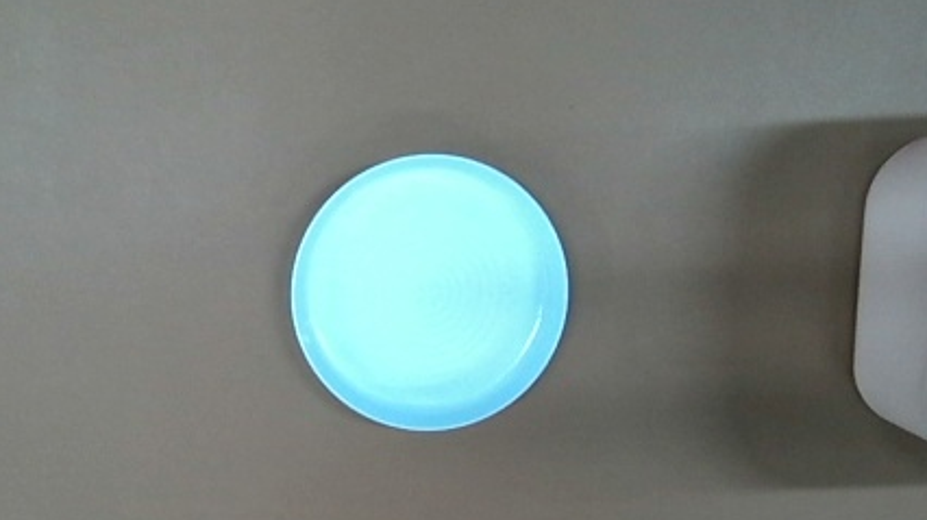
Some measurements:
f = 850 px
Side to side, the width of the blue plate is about 7.3 inches.
